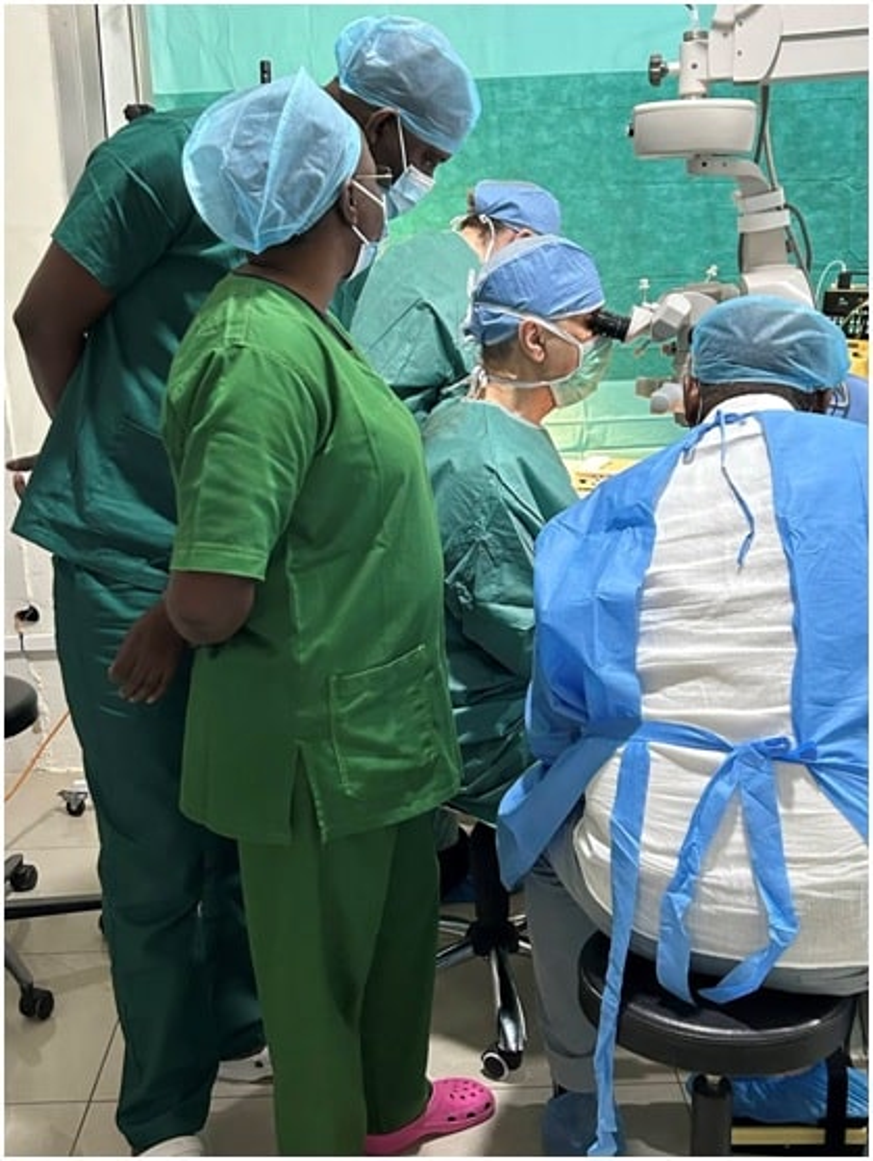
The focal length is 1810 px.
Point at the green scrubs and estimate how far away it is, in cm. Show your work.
Pixel: (96, 611)
Endpoints: (113, 136), (163, 1137)
Apparent span = √((163 - 113)² + (1137 - 136)²) = 1002 px
True span ≈ 157.0 cm
Distance from the camera = focal length · true span / apparent span = 1810 · 157.0 / 1002 = 283.6 cm
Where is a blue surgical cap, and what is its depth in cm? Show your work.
Pixel: (269, 161)
Endpoints: (203, 217), (338, 105)
Apparent span = √((338 - 203)² + (217 - 105)²) = 175 px
True span ≈ 24.6 cm
Distance from the camera = focal length · true span / apparent span = 1810 · 24.6 / 175 = 254.4 cm
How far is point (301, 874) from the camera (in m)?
2.646
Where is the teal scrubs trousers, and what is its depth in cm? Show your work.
Pixel: (155, 876)
Endpoints: (96, 576), (201, 1126)
Apparent span = √((201 - 96)² + (1126 - 576)²) = 560 px
True span ≈ 90.2 cm
Distance from the camera = focal length · true span / apparent span = 1810 · 90.2 / 560 = 291.5 cm
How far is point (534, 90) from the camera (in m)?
4.259
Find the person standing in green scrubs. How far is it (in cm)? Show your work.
Pixel: (313, 628)
Endpoints: (263, 86), (371, 1153)
Apparent span = √((371 - 263)² + (1153 - 86)²) = 1072 px
True span ≈ 153.9 cm
Distance from the camera = focal length · true span / apparent span = 1810 · 153.9 / 1072 = 259.8 cm
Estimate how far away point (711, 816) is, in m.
2.479
